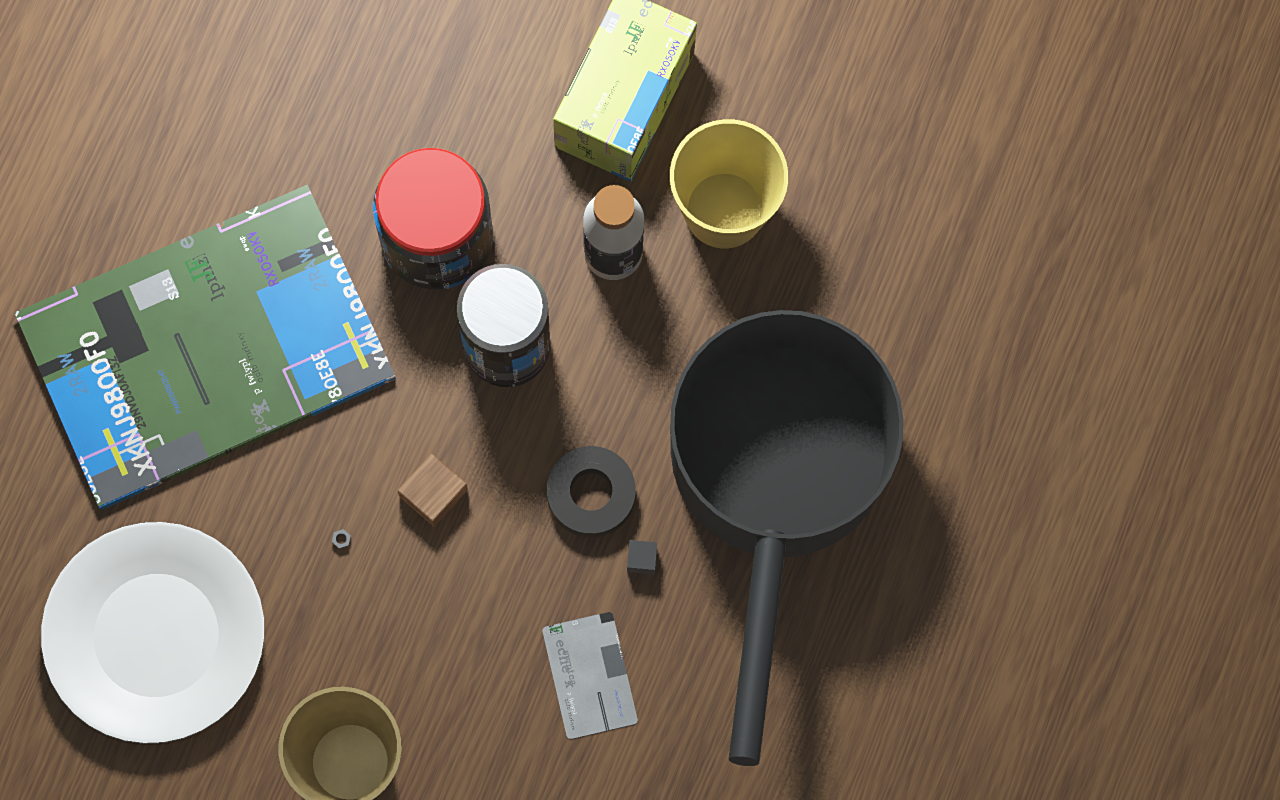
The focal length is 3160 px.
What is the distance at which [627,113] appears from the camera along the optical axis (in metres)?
2.37

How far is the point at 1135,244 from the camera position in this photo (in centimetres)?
243.2

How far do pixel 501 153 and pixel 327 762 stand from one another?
0.49 meters

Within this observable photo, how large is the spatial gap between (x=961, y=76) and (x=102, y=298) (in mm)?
683

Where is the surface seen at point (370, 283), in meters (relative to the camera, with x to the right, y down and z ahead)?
(-0.206, -0.089, 2.417)

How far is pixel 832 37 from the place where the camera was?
2466 mm

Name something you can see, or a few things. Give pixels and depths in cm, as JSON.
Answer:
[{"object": "block", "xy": [432, 490], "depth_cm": 235.7}, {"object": "cup", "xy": [728, 181], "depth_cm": 243.5}]

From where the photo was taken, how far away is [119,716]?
2328mm

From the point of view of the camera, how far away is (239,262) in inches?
94.80

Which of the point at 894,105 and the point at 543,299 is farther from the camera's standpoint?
the point at 894,105

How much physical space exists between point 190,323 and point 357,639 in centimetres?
27.3

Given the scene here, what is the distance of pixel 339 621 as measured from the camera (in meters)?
2.36

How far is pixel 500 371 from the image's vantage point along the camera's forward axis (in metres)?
2.35

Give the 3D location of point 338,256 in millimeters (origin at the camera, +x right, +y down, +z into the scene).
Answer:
(-230, -109, 2410)

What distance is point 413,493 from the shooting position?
235.6 cm

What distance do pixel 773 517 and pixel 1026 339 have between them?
0.24 m
